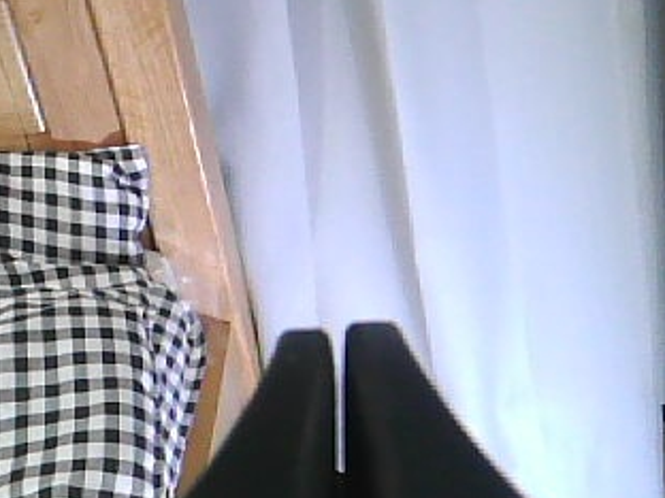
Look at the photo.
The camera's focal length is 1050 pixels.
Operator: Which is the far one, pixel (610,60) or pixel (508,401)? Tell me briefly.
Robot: For pixel (610,60) versus pixel (508,401), the deeper object is pixel (508,401).
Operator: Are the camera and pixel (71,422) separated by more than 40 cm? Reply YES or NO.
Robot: YES.
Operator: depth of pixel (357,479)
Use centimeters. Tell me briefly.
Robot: The camera's distance to pixel (357,479) comes out to 10.0 cm.
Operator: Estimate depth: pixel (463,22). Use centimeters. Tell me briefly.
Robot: From the lens, pixel (463,22) is about 93.7 cm away.
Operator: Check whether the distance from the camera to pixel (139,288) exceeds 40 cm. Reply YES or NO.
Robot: YES.
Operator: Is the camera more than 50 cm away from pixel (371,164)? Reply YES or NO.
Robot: YES.
